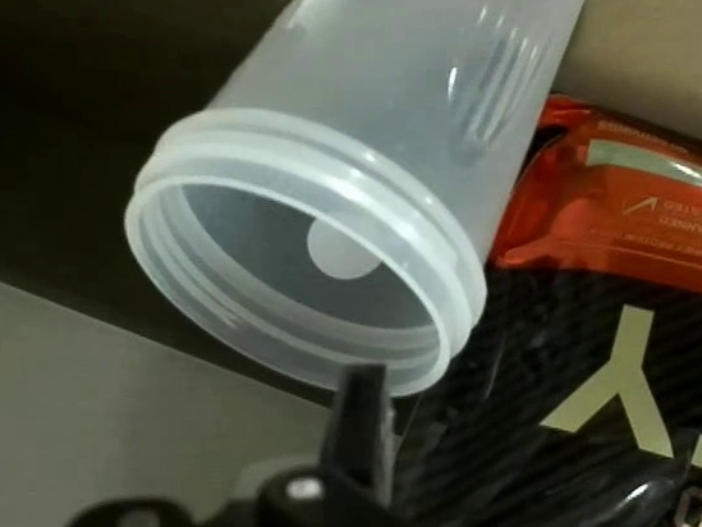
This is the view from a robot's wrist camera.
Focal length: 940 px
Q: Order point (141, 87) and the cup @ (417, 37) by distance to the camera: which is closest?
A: cup @ (417, 37)
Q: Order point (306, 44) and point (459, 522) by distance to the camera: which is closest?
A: point (306, 44)
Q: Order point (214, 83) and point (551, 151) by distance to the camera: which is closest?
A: point (551, 151)
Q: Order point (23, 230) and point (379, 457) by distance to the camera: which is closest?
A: point (379, 457)
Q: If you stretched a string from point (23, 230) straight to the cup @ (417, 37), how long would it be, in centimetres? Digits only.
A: 37.3
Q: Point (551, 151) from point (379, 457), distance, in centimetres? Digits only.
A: 28.3
